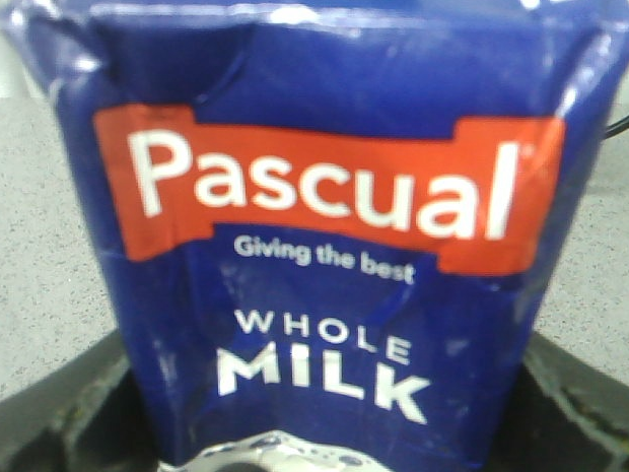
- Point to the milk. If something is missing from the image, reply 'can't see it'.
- <324, 246>
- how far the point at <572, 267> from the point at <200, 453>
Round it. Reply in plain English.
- A string stretched from the point at <572, 267> to the point at <200, 453> would measure 12 inches.
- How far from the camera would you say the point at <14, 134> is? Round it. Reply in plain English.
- Looking through the camera, the point at <14, 134> is about 18 inches away.
